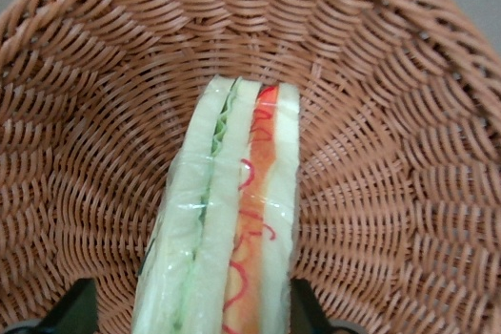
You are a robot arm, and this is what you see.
The gripper's vertical error to the basket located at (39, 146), expressed in its own frame, is 58 millimeters up.
The basket lies ahead of the gripper tips, along the gripper axis, by 54 millimeters.
Compared with the fingertips, the basket sits off to the side by 91 millimeters to the left.
